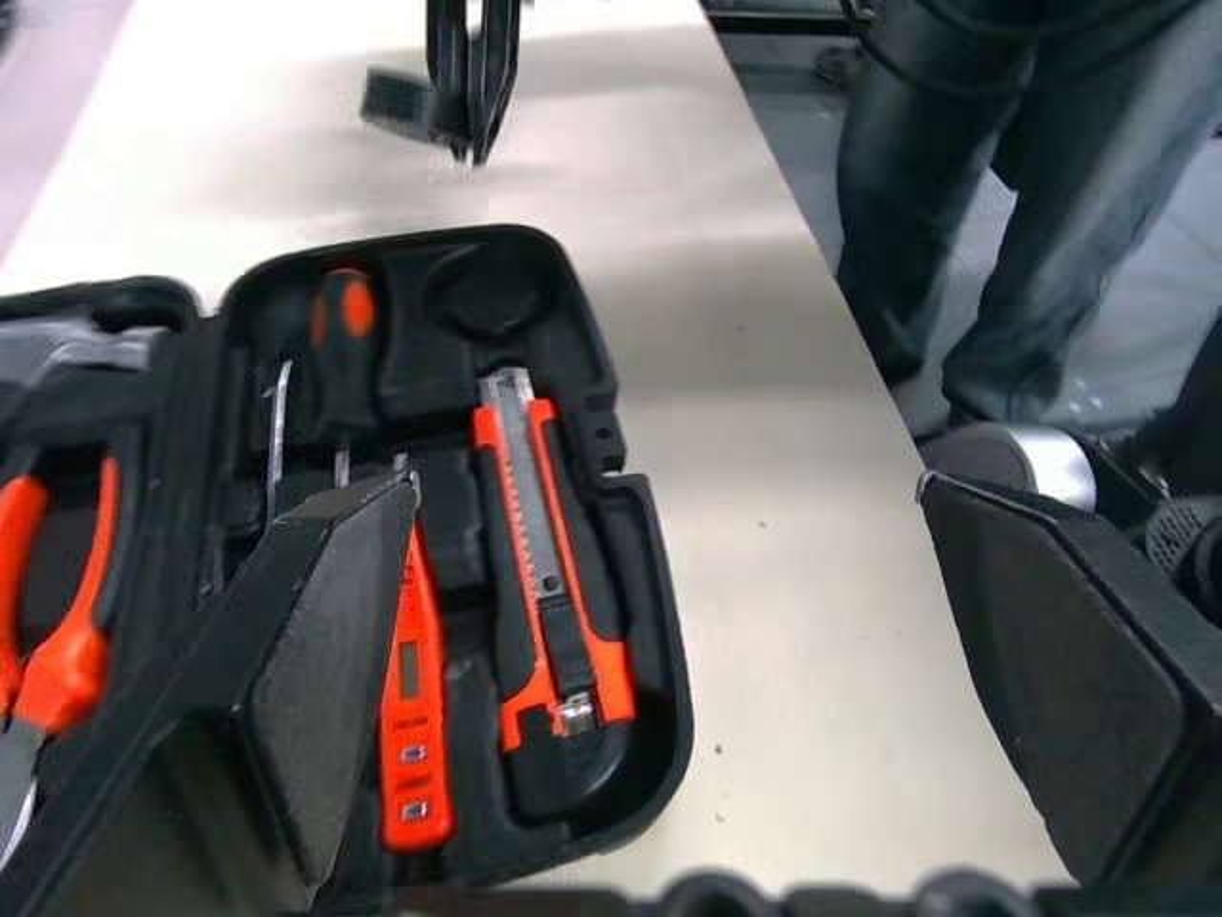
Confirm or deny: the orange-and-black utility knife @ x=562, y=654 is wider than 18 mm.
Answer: yes
